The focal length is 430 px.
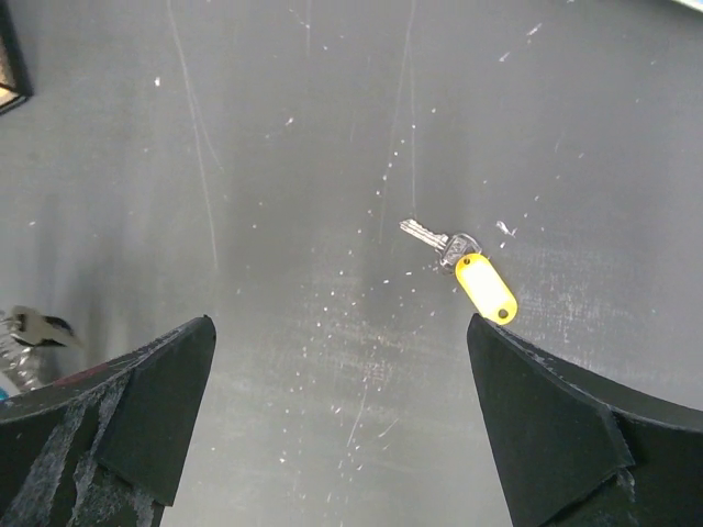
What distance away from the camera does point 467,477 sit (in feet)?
0.91

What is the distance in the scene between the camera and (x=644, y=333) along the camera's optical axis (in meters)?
0.25

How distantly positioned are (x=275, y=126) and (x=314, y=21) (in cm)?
7.7

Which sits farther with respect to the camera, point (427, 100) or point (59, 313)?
point (59, 313)

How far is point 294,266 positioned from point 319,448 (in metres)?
0.13

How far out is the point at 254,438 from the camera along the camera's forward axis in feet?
1.02

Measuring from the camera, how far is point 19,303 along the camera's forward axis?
35.8 centimetres

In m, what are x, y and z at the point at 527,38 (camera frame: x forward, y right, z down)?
(0.263, 0.109, -0.141)

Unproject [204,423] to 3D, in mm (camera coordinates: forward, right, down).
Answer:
(320, -109, 117)

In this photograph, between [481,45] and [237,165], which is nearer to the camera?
[481,45]

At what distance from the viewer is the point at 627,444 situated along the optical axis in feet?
0.22

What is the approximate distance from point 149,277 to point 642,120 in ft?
1.14

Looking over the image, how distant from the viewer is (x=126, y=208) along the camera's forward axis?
332 millimetres

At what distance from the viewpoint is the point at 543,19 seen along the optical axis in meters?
0.26

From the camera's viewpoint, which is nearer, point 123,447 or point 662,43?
point 123,447

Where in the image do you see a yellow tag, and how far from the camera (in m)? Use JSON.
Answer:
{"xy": [466, 264], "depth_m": 0.272}

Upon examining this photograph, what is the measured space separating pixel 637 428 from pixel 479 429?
0.746 ft

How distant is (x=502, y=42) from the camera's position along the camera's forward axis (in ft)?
0.87
